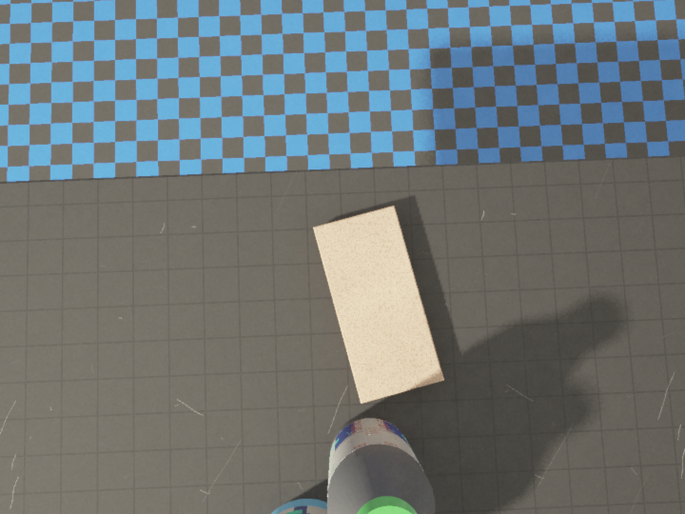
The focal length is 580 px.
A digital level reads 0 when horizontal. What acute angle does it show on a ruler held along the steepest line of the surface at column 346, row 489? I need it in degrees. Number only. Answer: 67
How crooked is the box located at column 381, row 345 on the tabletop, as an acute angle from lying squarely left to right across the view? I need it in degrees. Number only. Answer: 75
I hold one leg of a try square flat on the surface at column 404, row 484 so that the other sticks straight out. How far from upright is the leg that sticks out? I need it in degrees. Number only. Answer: 67
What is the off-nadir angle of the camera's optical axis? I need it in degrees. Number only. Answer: 6
